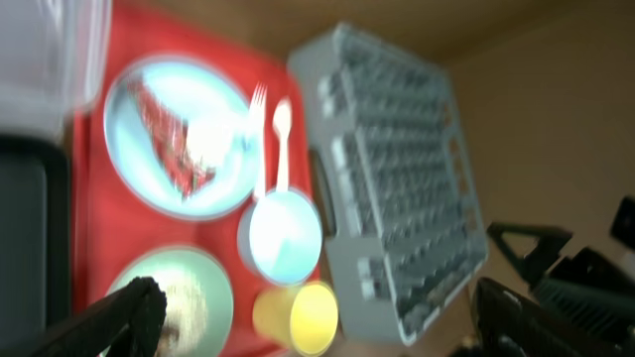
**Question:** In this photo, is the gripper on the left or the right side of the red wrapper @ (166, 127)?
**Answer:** right

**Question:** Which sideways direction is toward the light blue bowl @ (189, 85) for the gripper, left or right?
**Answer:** left

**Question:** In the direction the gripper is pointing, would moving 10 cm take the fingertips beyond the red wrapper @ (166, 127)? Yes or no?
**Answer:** no

